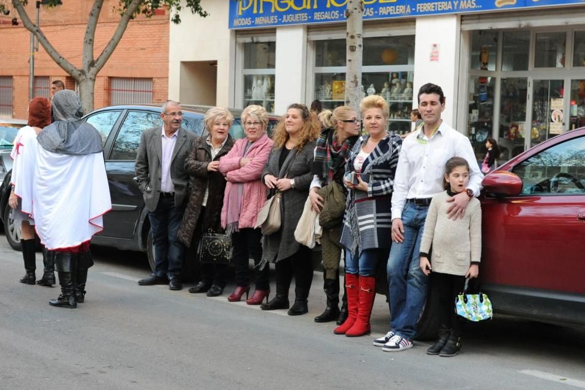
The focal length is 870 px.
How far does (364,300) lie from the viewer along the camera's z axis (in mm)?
6768

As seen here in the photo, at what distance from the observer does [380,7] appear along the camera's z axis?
17187mm

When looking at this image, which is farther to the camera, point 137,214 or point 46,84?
point 46,84

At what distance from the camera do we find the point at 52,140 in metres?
7.75

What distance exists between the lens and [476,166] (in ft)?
20.4

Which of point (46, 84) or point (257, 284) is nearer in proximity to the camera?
point (257, 284)

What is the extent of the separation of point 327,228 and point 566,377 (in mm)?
2238

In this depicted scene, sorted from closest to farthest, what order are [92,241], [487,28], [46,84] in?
[92,241]
[487,28]
[46,84]

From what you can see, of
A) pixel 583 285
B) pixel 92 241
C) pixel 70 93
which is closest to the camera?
pixel 583 285

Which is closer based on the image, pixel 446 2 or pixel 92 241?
pixel 92 241

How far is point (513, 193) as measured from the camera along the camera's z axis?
19.9 ft

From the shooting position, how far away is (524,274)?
603 centimetres

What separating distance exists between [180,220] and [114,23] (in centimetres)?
1756

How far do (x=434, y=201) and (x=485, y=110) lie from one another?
11.2 m

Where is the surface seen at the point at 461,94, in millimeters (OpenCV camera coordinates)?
(3170, -1882, 16378)

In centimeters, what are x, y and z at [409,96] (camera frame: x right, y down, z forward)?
(234, -196, 1741)

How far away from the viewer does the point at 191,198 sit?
27.5 feet

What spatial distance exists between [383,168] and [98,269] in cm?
435

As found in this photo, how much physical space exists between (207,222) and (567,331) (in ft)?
11.1

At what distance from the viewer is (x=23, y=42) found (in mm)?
29173

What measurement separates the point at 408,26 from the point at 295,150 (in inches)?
402

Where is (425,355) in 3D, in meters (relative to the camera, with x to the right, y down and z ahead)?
(0.95, 1.16, 6.28)

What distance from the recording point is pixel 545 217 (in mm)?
5939
